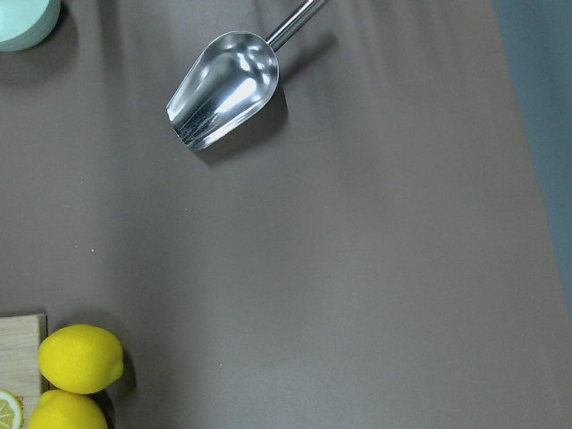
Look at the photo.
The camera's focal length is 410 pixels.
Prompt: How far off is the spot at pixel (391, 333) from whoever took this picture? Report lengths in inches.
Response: ~18.0 inches

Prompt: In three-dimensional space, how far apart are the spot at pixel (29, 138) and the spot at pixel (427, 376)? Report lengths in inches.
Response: ~21.2 inches

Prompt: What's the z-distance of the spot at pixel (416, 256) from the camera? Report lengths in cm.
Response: ~46.8 centimetres

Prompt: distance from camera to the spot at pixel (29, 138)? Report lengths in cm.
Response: ~49.9 centimetres

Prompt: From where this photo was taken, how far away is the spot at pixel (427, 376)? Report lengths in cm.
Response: ~45.0 centimetres

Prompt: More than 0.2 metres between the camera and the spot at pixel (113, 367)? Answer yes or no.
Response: Yes

